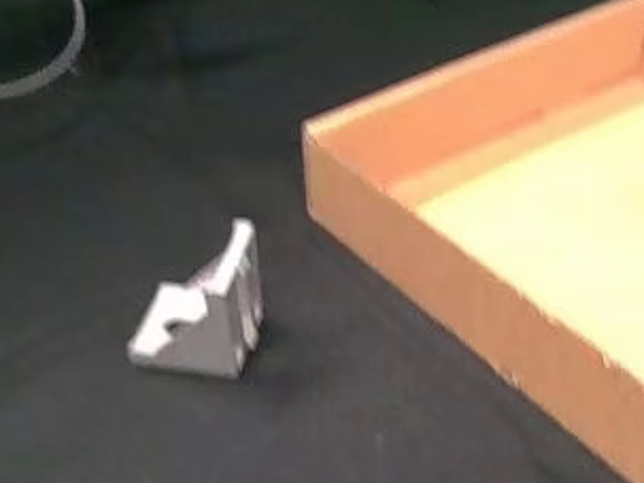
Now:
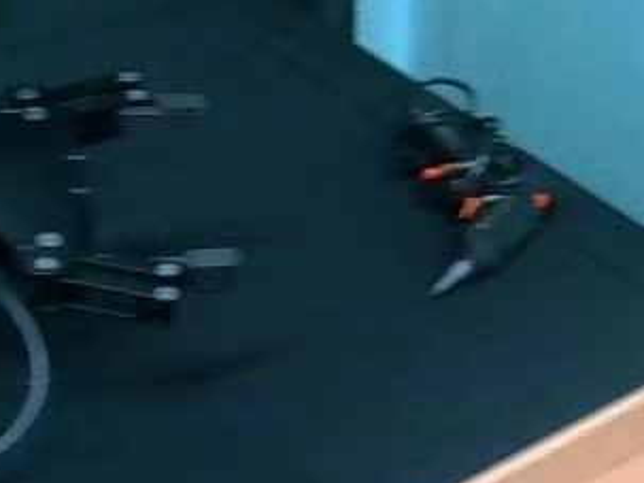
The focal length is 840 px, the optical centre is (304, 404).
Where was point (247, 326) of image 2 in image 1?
[259, 25]
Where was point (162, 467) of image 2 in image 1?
[194, 115]
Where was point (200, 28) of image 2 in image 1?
out of view
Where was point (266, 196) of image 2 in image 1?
out of view
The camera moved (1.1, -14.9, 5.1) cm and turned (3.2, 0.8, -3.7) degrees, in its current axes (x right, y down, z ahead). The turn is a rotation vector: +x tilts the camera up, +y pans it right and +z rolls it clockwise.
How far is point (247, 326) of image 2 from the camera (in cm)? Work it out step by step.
In image 1: (259, 25)
Lens distortion: small
Corrected for the turn = (259, 25) rotated by (-3.2, -0.8, 3.7) degrees = (271, 77)
Shift in y = 77 − 326 = -249 px
Pixels from centre = 77 − 404 = -327 px
Depth = (focal length × move down − pixels from centre × move ahead) / shift = (840 × (-14.9) − (-327) × 5.1) / (-249) = (-12516 − (-1667.7)) / (-249) = -10848.3 / (-249) = 43.6 cm
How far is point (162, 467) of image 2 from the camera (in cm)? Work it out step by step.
In image 1: (194, 115)
Lens distortion: small
Corrected for the turn = (194, 115) rotated by (-3.2, -0.8, 3.7) degrees = (201, 159)
Shift in y = 159 − 467 = -308 px
Pixels from centre = 159 − 404 = -245 px
Depth = (focal length × move down − pixels from centre × move ahead) / shift = (840 × (-14.9) − (-245) × 5.1) / (-308) = (-12516 − (-1249.5)) / (-308) = -11266.5 / (-308) = 36.6 cm
